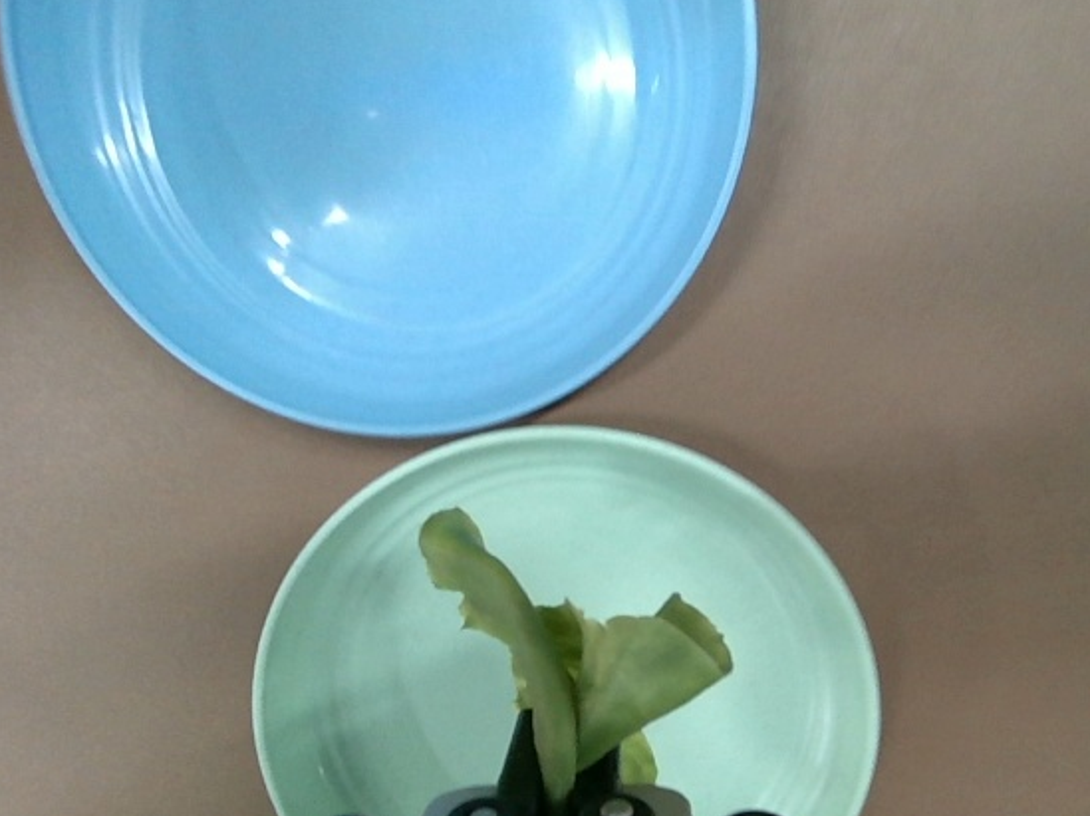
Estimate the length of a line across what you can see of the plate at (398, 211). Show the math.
True span: about 18.4 cm
Edges: (56, 212), (723, 212)
Span in the image = 723 - 56 = 667 px
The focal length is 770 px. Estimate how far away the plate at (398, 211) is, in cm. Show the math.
Depth = focal length * true span / span in the image = 770 * 18.4 / 667 = 21.2 cm
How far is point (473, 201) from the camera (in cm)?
22.4
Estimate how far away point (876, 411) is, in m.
0.243
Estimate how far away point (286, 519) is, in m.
0.254
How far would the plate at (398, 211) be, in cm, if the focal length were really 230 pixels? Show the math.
Depth = focal length * true span / span in the image = 230 * 18.4 / 667 = 6.3 cm
